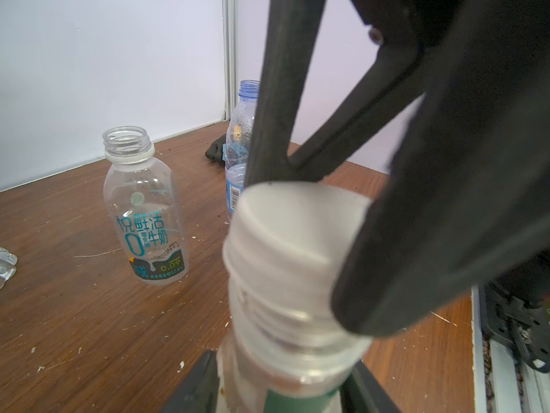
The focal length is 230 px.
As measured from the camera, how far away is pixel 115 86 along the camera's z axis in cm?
50.5

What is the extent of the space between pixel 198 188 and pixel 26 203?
0.27 m

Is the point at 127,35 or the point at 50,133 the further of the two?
the point at 127,35

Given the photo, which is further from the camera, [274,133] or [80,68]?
[80,68]

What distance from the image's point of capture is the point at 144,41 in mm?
523

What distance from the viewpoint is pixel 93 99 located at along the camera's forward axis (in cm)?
48.1

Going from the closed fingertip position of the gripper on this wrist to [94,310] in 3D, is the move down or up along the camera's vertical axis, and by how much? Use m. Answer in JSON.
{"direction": "down", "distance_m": 0.048}

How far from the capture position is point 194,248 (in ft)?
1.07

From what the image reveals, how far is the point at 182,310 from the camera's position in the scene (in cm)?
25.3

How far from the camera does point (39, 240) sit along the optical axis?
0.31 meters

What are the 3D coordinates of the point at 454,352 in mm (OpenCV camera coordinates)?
(202, 153, 249)

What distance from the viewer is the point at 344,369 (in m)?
0.06

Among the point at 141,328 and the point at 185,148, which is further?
the point at 185,148

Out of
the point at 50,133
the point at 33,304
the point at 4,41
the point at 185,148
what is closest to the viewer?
the point at 33,304

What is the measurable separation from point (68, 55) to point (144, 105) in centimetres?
15.2

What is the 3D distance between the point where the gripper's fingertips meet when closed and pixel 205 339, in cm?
17.2

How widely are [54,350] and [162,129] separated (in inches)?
20.77

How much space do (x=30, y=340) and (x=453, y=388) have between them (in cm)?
42.1

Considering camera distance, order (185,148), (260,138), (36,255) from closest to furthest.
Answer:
(260,138) < (36,255) < (185,148)

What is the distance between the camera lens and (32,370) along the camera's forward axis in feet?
0.64

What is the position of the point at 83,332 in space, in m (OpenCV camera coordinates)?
(-0.195, 0.119, 0.224)

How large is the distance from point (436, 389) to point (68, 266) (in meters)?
0.44

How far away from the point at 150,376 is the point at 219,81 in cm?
72.5

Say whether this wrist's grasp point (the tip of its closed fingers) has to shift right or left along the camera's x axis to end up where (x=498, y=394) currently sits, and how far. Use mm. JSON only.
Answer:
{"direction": "right", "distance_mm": 228}

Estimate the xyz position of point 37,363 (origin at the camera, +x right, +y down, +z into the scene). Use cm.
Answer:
(-21.8, 13.4, 19.9)

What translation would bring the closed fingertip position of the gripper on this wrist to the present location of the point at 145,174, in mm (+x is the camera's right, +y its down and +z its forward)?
(-120, -84, 126)

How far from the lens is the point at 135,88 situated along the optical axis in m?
0.54
